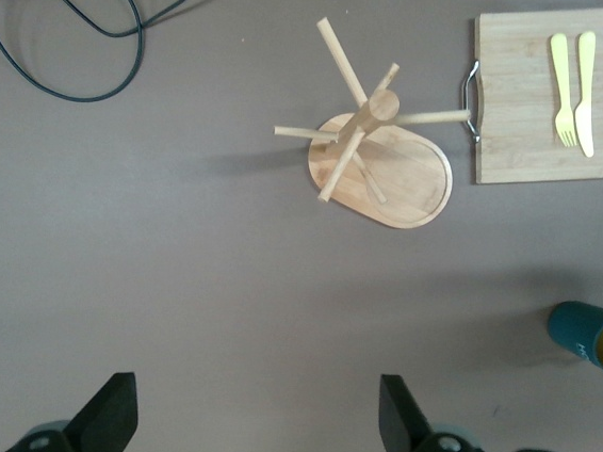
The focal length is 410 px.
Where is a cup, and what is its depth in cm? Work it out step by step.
Pixel: (585, 336)
Edges: (580, 356), (597, 307)
Size in the image = √((597 - 580)² + (356 - 307)²) = 52 px
True size ≈ 7.3 cm
Depth = focal length × true size / size in the image = 410 × 7.3 / 52 = 57.6 cm
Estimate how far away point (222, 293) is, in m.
0.63
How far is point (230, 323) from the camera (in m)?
0.63
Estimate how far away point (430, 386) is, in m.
0.65
